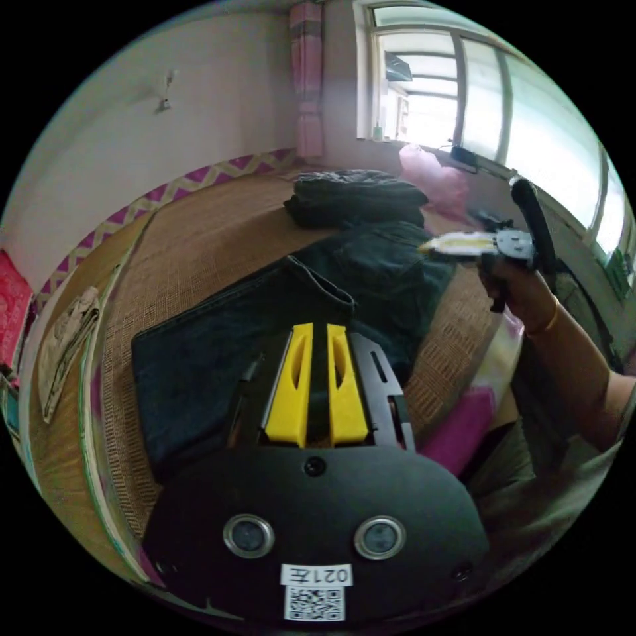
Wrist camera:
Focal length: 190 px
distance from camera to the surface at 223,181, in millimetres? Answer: 1458
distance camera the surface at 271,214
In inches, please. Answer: 27.2
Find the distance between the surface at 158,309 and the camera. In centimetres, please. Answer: 37.9
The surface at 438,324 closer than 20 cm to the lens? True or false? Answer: False.
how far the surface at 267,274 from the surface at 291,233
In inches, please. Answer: 11.2
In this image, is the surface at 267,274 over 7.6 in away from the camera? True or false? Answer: True.
